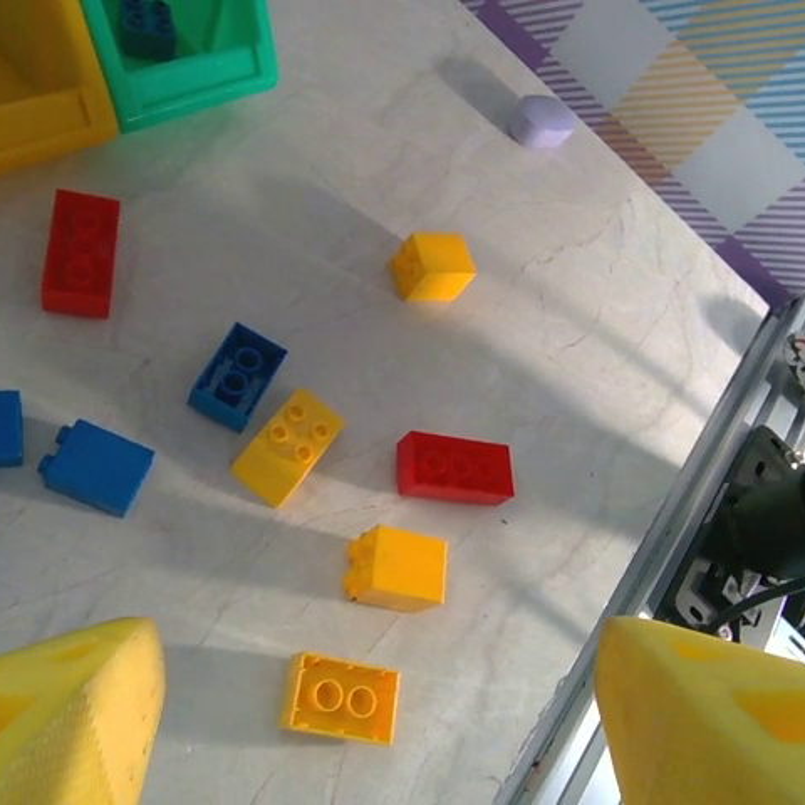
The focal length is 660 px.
Q1. If the photo were flipped upside down, which of the blue lego at [228, 389] or the yellow lego at [337, 696] would end up nearer the top edge?
A1. The yellow lego

Q2. Which vertical line of a 3x3 composition grid lies farther from the green rectangular plastic bin at [225, 49]: left or right?
A2. Right

Q3. Is the claim 'the green rectangular plastic bin at [225, 49] is not on the right side of the photo' correct?
A3. Yes

